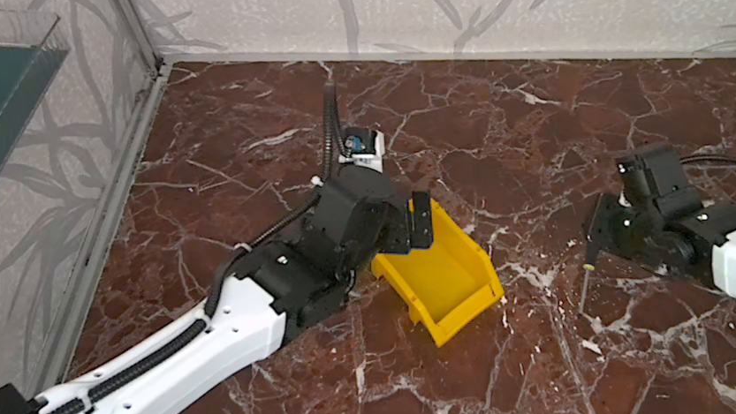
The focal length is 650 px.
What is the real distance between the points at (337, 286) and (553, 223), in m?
0.49
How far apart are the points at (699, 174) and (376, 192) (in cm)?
67.4
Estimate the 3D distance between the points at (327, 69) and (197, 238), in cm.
39.3
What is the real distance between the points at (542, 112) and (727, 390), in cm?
51.4
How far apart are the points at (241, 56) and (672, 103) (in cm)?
81.9
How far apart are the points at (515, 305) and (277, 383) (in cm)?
34.0
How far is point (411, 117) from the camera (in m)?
1.15
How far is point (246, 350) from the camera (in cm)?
53.0
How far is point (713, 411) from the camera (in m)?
0.84
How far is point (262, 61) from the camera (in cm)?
124.8
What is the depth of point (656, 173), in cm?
68.2
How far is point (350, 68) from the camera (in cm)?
122.6
